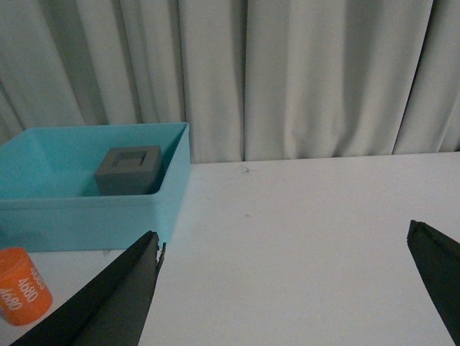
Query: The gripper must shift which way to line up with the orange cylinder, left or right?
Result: Left, as far as I can tell.
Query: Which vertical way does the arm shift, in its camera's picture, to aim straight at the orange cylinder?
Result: Go down to aim at the orange cylinder.
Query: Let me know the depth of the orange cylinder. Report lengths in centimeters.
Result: Close to 34.1 cm.
